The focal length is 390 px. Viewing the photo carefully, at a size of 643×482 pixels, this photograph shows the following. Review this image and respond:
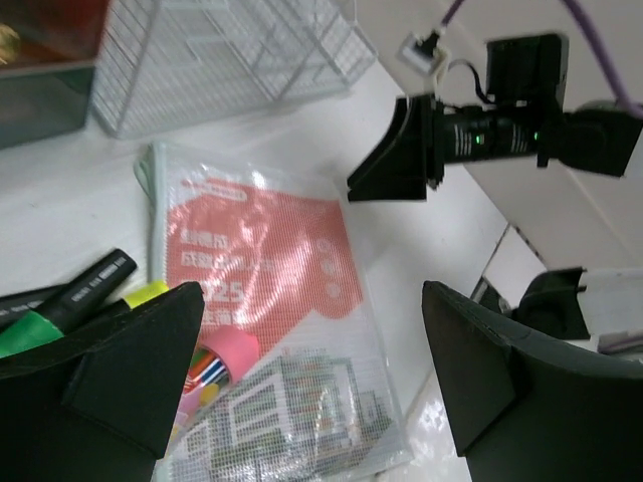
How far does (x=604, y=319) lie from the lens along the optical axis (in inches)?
15.91

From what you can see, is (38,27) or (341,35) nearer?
(38,27)

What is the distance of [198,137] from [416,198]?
9.35 inches

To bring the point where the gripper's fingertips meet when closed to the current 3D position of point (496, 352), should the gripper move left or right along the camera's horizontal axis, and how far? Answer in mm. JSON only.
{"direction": "right", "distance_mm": 42}

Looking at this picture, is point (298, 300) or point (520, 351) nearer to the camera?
point (520, 351)

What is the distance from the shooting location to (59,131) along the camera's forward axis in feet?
1.066

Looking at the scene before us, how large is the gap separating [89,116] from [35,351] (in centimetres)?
34.6

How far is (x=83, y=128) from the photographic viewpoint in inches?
13.45

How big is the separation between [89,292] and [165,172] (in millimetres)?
140

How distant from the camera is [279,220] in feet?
1.408

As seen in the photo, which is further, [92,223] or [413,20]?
[413,20]

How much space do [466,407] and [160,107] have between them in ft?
1.356

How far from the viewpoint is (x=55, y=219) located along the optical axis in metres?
0.303

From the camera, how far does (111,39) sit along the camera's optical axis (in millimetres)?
293

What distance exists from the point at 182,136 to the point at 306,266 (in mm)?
188

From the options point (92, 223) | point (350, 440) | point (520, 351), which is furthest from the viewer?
point (350, 440)

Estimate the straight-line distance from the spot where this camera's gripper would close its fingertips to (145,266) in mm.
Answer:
228

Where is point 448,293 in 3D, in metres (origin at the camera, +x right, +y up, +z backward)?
(0.039, -0.015, -0.122)

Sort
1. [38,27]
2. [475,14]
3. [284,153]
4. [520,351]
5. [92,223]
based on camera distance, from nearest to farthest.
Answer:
[520,351], [38,27], [92,223], [284,153], [475,14]

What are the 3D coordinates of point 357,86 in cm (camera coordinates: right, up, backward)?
(5.5, 26.7, -65.6)

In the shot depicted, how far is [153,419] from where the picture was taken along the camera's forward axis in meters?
0.107

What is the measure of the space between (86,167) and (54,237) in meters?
0.073

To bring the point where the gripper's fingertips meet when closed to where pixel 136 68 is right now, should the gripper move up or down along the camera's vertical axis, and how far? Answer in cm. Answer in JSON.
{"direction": "up", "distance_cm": 15.2}

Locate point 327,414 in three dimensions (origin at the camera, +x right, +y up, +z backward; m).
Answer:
(0.002, -0.153, -0.358)

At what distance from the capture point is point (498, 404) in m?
0.082

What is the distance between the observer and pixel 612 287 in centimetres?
39.5

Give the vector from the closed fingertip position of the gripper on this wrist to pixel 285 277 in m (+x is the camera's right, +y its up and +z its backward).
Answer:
(-0.033, -0.015, -0.250)
